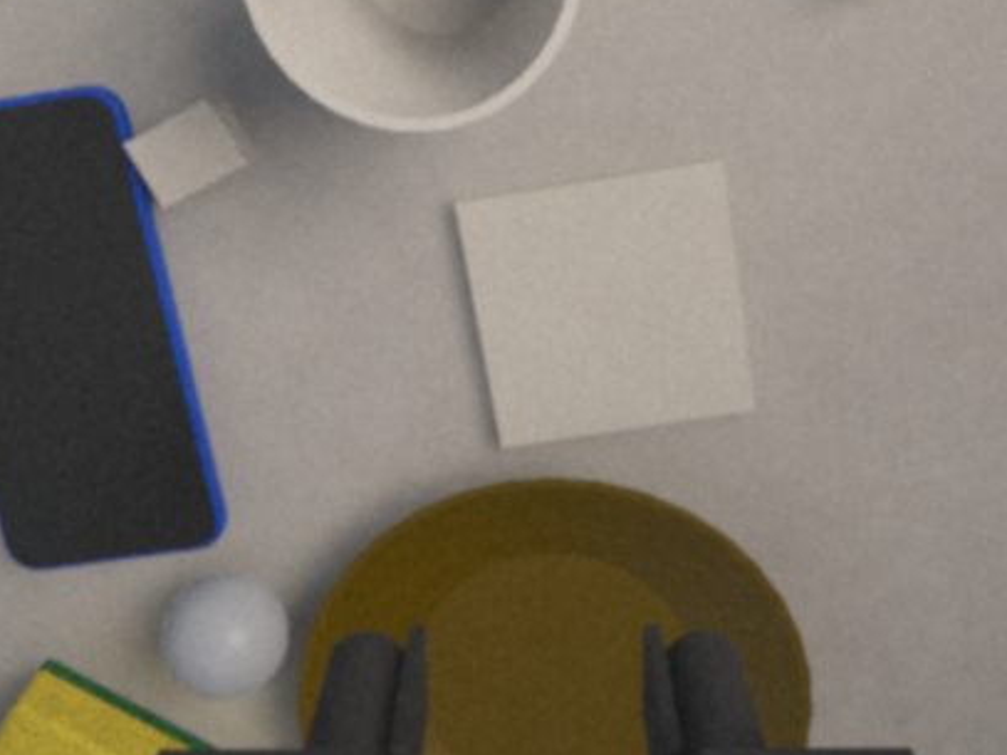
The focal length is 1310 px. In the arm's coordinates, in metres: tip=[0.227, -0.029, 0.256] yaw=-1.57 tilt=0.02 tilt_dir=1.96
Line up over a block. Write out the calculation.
Block: pixel (191, 149)
Going straight down, the gripper lands at: (551, 177)
Gap right in the image ≈ -0.104 m
Gap up in the image ≈ 0.012 m
Image right, in the arm's axes = (cos(yaw), sin(yaw)) = (cos(-1.57), sin(-1.57)) = (0.001, -1.000)
Image up, in the arm's axes = (-sin(yaw), cos(yaw)) = (1.000, 0.001)
Move = gap right · image right + gap up · image up = -0.104 · (0.001, -1.000) + 0.012 · (1.000, 0.001) = (0.012, 0.104) m
Goal = tip + move = (0.227, -0.029) + (0.012, 0.104) = (0.239, 0.075) m
Distance to move = √(0.012² + 0.104²) = 0.105 m
Already lined up (within 0.02 m)? 0.105 ≥ 0.02, so no
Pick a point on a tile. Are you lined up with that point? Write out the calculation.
Tile: pixel (607, 303)
Going straight down, the gripper lands at: (551, 177)
Gap right in the image ≈ 0.017 m
Gap up in the image ≈ -0.038 m
Image right, in the arm's axes = (cos(yaw), sin(yaw)) = (cos(-1.57), sin(-1.57)) = (0.001, -1.000)
Image up, in the arm's axes = (-sin(yaw), cos(yaw)) = (1.000, 0.001)
Move = gap right · image right + gap up · image up = 0.017 · (0.001, -1.000) + (-0.038) · (1.000, 0.001) = (-0.038, -0.017) m
Goal = tip + move = (0.227, -0.029) + (-0.038, -0.017) = (0.189, -0.046) m
Distance to move = √((-0.038)² + (-0.017)²) = 0.042 m
Lined up (within 0.02 m)? 0.042 ≥ 0.02, so no
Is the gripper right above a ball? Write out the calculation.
Ball: pixel (223, 637)
Going straight down, the gripper lands at: (551, 177)
Gap right in the image ≈ -0.100 m
Gap up in the image ≈ -0.136 m
Image right, in the arm's axes = (cos(yaw), sin(yaw)) = (cos(-1.57), sin(-1.57)) = (0.001, -1.000)
Image up, in the arm's axes = (-sin(yaw), cos(yaw)) = (1.000, 0.001)
Move = gap right · image right + gap up · image up = -0.100 · (0.001, -1.000) + (-0.136) · (1.000, 0.001) = (-0.136, 0.100) m
Goal = tip + move = (0.227, -0.029) + (-0.136, 0.100) = (0.091, 0.071) m
Distance to move = √((-0.136)² + 0.100²) = 0.169 m
Lined up (within 0.02 m)? 0.169 ≥ 0.02, so no
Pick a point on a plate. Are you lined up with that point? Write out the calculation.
Plate: pixel (552, 669)
Going straight down, the gripper lands at: (551, 177)
Gap right in the image ≈ 0.000 m
Gap up in the image ≈ -0.167 m
Image right, in the arm's axes = (cos(yaw), sin(yaw)) = (cos(-1.57), sin(-1.57)) = (0.001, -1.000)
Image up, in the arm's axes = (-sin(yaw), cos(yaw)) = (1.000, 0.001)
Move = gap right · image right + gap up · image up = 0.000 · (0.001, -1.000) + (-0.167) · (1.000, 0.001) = (-0.167, 0.000) m
Goal = tip + move = (0.227, -0.029) + (-0.167, 0.000) = (0.060, -0.029) m
Distance to move = √((-0.167)² + 0.000²) = 0.167 m
Lined up (within 0.02 m)? 0.167 ≥ 0.02, so no
